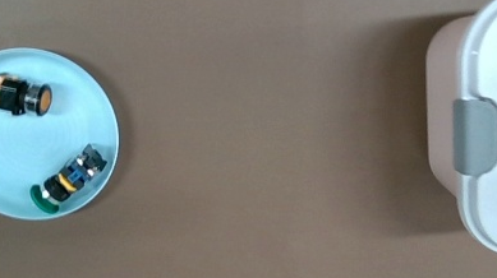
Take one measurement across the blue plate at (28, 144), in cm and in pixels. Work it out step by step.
Actual size ≈ 18.4 cm
Endpoints: (28, 49), (28, 218)
Size in pixels = 218 − 49 = 169 px
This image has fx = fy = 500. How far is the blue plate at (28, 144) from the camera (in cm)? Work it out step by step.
Distance = focal length × actual size / size in pixels = 500 × 18.4 / 169 = 54.4 cm
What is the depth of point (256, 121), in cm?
55.2
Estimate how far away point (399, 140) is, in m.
0.567
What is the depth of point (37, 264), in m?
0.567
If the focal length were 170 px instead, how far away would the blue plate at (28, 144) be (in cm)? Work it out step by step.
Distance = focal length × actual size / size in pixels = 170 × 18.4 / 169 = 18.5 cm
